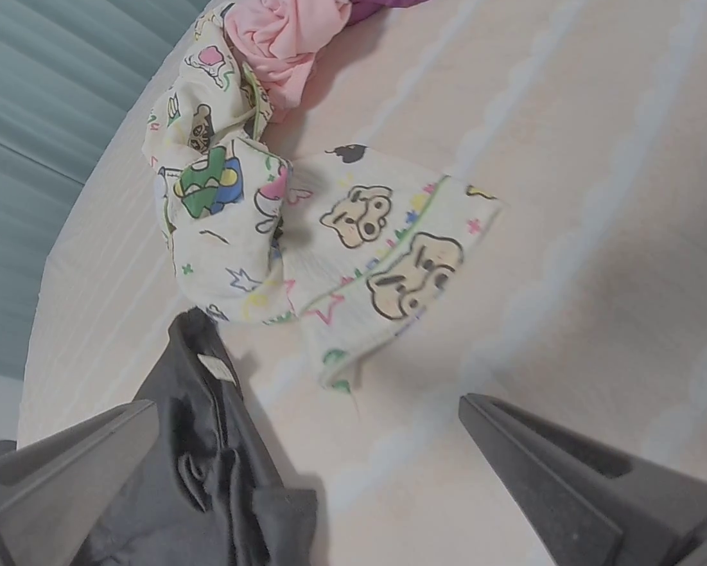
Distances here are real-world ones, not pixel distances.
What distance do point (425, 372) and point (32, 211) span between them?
1914 mm

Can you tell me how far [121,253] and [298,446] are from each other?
444 mm

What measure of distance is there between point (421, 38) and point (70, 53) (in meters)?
1.557

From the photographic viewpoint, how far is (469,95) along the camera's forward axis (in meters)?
0.182

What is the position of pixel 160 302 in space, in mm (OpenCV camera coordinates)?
(-201, 25, 315)

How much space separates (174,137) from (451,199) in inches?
7.01

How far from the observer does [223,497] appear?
16.4 centimetres

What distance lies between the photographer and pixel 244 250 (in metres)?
0.185

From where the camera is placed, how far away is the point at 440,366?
15.2 cm

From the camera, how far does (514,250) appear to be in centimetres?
14.7

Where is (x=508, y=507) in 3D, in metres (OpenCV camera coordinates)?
(0.064, 0.090, 0.118)

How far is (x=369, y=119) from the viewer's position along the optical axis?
0.734ft

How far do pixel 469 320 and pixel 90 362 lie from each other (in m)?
0.506

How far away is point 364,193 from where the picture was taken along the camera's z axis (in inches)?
7.98

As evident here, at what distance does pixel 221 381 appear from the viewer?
0.671 ft

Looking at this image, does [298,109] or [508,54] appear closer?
[508,54]

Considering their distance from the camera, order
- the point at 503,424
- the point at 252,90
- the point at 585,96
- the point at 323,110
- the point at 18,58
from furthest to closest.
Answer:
1. the point at 18,58
2. the point at 323,110
3. the point at 252,90
4. the point at 585,96
5. the point at 503,424

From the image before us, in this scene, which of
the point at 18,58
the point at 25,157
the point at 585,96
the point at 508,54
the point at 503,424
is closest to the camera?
the point at 503,424

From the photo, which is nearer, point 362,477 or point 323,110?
point 362,477

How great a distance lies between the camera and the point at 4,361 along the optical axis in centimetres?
149.7

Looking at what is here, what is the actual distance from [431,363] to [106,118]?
65.93 inches

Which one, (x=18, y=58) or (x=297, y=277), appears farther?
(x=18, y=58)

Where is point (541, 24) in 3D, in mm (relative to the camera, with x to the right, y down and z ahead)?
(127, -156, 162)
